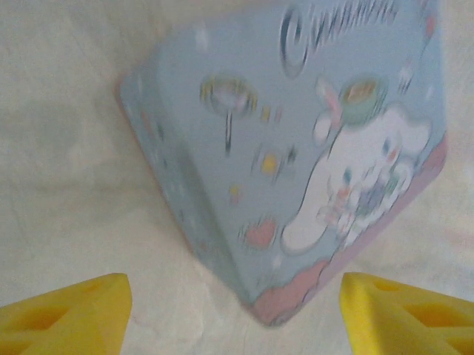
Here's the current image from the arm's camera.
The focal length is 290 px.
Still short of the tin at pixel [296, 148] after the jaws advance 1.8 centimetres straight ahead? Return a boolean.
true

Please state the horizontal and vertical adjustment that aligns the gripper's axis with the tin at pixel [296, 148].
1.0 inches right; 1.2 inches up

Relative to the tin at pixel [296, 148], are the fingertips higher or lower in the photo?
lower

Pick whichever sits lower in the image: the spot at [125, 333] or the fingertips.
the spot at [125, 333]

